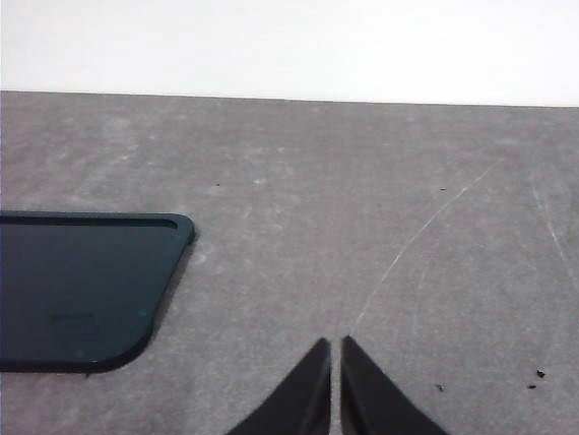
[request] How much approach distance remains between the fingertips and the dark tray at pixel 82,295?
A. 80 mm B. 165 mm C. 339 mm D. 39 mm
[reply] B
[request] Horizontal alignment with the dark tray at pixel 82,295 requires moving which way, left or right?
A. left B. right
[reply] A
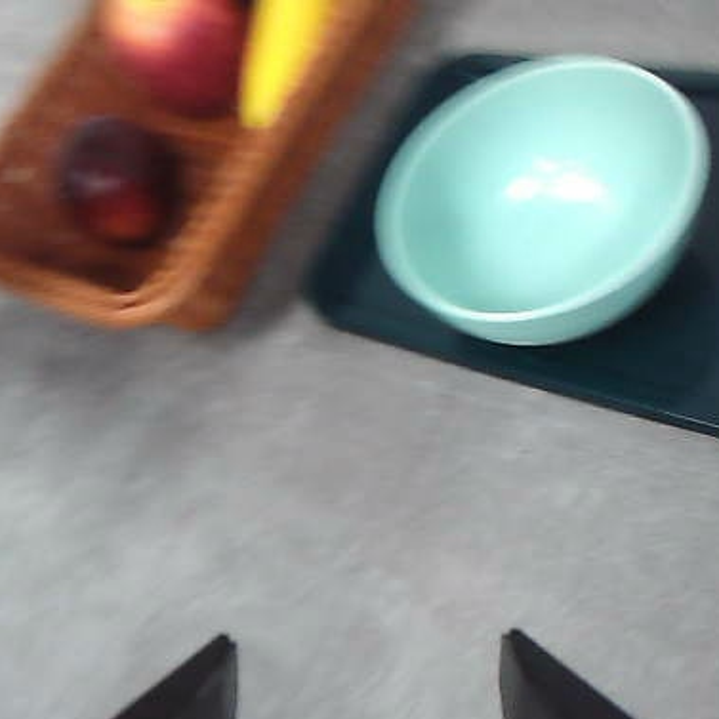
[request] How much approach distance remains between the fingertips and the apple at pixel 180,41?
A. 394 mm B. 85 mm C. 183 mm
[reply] A
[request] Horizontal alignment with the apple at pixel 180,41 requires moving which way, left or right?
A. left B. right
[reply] A
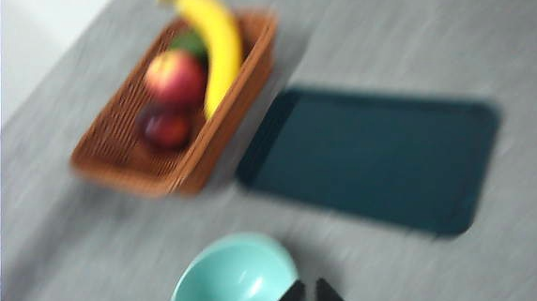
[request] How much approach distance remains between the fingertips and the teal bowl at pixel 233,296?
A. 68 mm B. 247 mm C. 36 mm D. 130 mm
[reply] B
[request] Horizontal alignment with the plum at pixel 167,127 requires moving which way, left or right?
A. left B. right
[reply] A
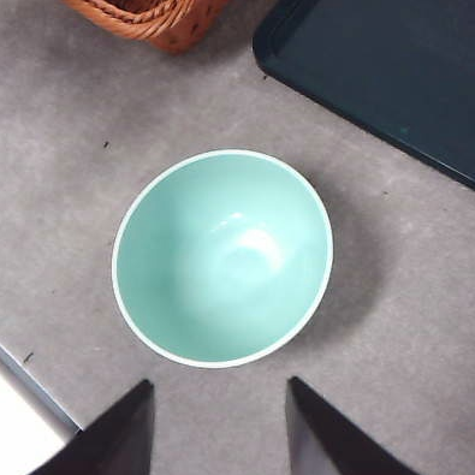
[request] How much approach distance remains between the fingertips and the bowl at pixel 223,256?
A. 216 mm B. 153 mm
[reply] A
